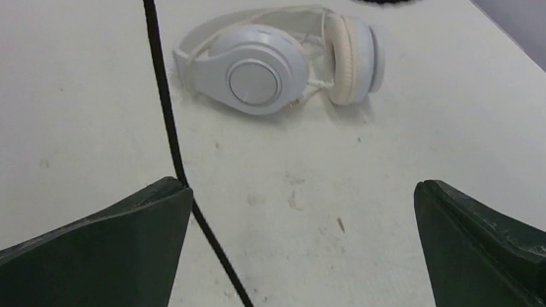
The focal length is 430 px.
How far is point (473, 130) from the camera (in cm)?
44.2
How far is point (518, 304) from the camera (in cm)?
7.8
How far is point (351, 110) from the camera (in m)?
0.430
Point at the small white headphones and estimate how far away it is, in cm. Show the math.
Pixel: (250, 73)
Edge pixels: (179, 71), (380, 47)
Size in the image = √((380 - 179)² + (71 - 47)²) = 202 px
Actual size ≈ 18.5 cm
Distance = focal length · actual size / size in the image = 430 · 18.5 / 202 = 39.4 cm
